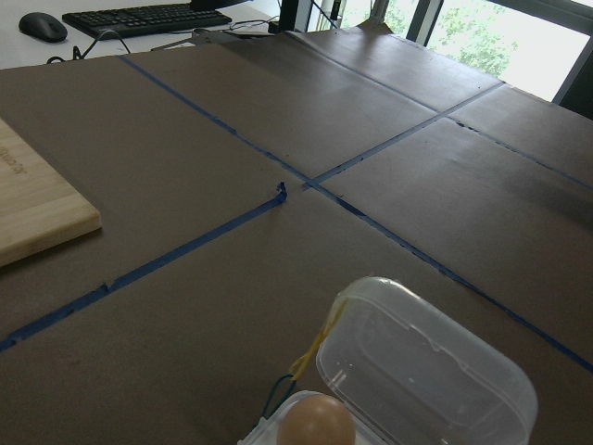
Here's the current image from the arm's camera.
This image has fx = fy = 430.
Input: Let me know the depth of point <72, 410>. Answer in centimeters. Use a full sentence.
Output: From the viewpoint of this photo, point <72, 410> is 26.4 centimeters away.
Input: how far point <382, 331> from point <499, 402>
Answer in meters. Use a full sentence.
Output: distance from point <382, 331> to point <499, 402> is roughly 0.060 meters
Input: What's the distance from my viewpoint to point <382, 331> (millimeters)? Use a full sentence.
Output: From the lens, point <382, 331> is about 220 millimeters away.
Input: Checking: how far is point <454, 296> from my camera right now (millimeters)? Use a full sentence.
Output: Point <454, 296> appears at a camera distance of 422 millimeters.
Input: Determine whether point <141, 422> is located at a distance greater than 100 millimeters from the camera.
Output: yes
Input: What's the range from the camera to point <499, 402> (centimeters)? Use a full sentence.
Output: Measured from the camera, point <499, 402> is 18.9 centimeters away.
